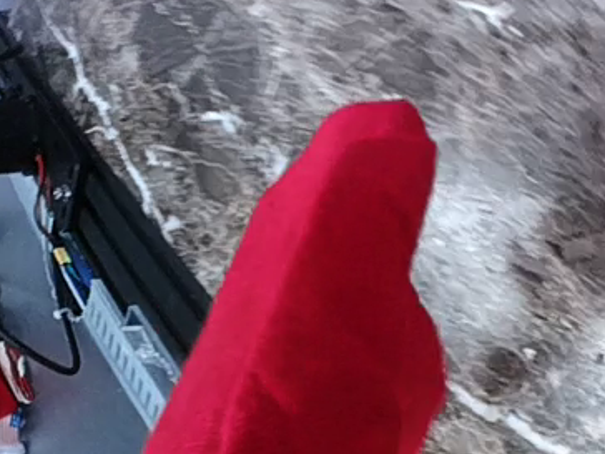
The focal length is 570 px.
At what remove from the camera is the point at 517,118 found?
0.162 metres

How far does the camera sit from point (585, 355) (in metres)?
0.152

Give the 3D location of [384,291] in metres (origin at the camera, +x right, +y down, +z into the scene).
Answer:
(0.013, 0.010, 0.086)

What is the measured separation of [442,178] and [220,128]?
0.122m

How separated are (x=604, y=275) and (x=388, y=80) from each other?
97mm

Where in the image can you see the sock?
(298,389)

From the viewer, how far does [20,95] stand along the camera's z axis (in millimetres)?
447

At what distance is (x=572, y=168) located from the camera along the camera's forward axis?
0.151m

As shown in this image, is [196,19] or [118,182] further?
[118,182]

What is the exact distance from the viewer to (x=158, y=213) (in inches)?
12.38

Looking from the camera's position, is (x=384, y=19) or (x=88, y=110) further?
(x=88, y=110)

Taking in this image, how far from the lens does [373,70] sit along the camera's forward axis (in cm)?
19.9

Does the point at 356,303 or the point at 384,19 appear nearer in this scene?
the point at 356,303

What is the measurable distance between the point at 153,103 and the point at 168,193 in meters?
0.052

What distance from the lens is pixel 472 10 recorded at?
16.8cm

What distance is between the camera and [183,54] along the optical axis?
28.2cm

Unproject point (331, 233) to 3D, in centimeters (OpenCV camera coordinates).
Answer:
(0.4, 0.1, 8.3)

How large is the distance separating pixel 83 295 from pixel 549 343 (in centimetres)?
34.5
